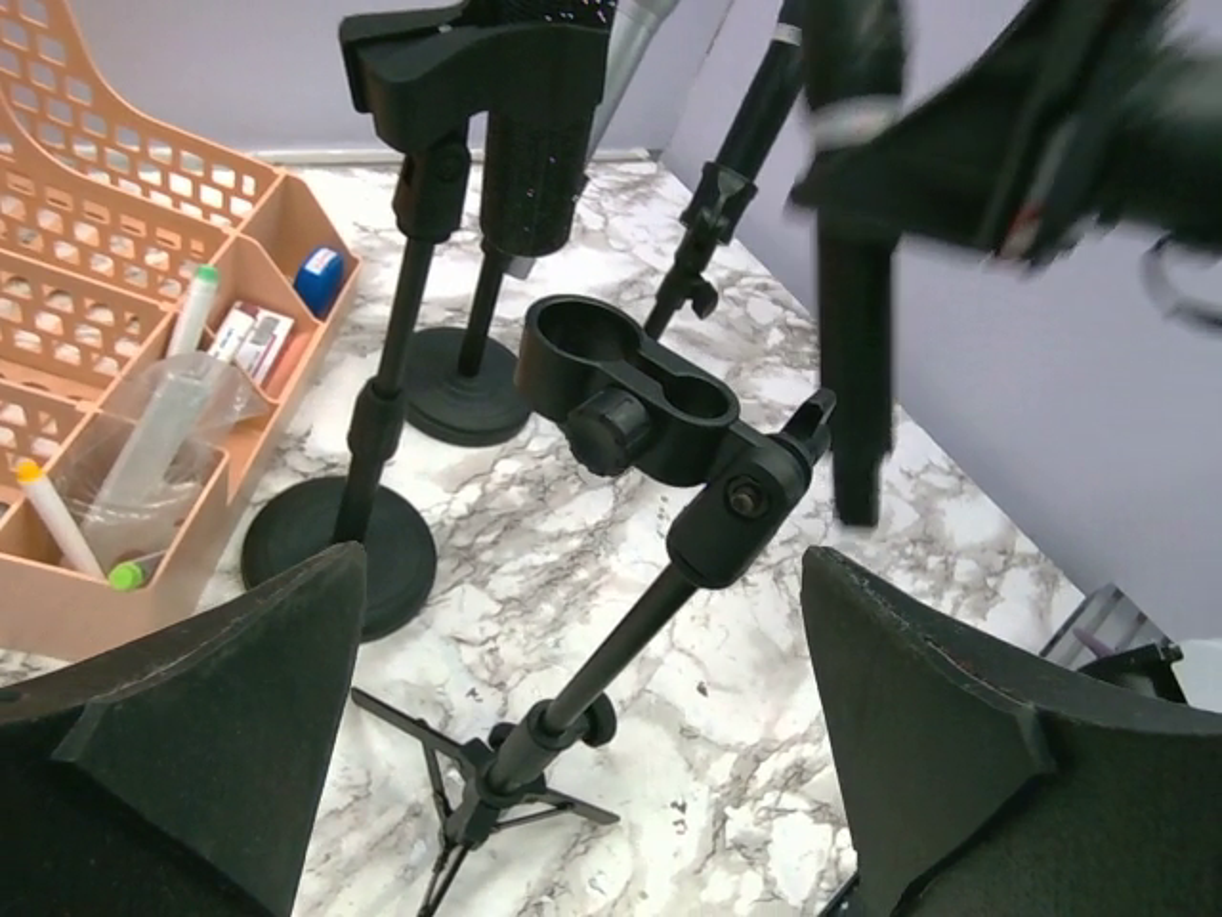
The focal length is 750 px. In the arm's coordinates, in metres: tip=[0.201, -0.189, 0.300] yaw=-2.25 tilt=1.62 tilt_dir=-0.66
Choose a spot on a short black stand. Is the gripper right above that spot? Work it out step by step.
Short black stand: pixel (631, 402)
Where the gripper would land: (363, 902)
Error right in the picture ≈ 0.004 m
Error up in the picture ≈ 0.033 m
Picture right, in the arm's axes = (cos(yaw), sin(yaw)) = (cos(-2.25), sin(-2.25)) = (-0.628, -0.778)
Picture up, in the arm's axes = (-sin(yaw), cos(yaw)) = (0.778, -0.628)
Move = error right · picture right + error up · picture up = 0.004 · (-0.628, -0.778) + 0.033 · (0.778, -0.628) = (0.023, -0.024) m
New position = tip + move = (0.201, -0.189) + (0.023, -0.024) = (0.224, -0.213) m
Distance to move = √(0.023² + (-0.024)²) = 0.033 m
Lined up (within 0.02 m)? 0.033 ≥ 0.02, so no
